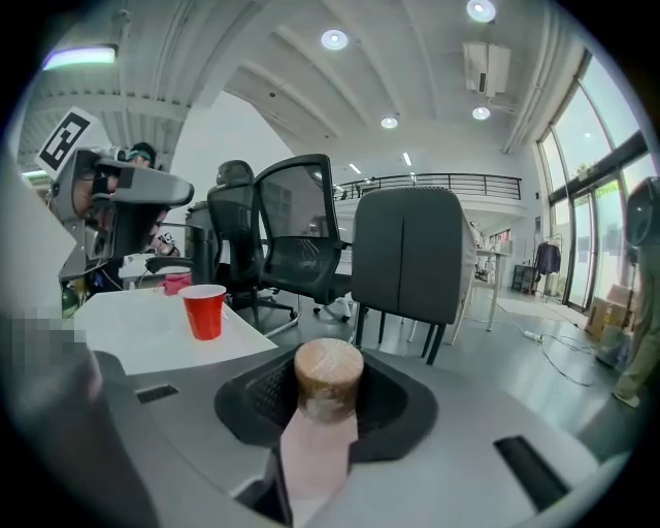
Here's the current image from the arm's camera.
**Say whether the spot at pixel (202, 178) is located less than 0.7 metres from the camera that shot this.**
No

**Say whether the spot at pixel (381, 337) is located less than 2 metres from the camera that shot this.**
Yes

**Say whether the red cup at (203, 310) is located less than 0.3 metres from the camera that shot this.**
Yes

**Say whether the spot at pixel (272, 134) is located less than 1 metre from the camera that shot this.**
No

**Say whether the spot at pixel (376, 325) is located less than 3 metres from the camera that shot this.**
Yes

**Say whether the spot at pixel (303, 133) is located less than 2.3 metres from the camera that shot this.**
No

